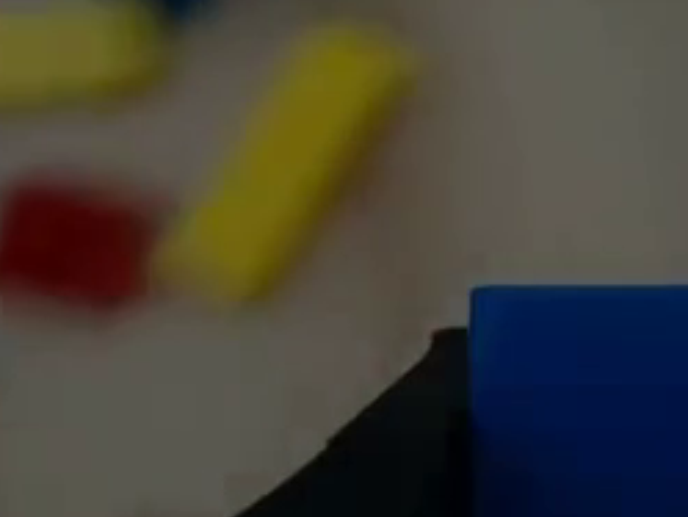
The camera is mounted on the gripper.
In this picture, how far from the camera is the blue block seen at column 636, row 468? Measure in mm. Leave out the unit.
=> 78
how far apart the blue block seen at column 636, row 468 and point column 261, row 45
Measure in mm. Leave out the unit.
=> 204
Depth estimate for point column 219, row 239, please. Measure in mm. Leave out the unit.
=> 239
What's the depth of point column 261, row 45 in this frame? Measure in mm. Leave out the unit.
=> 260
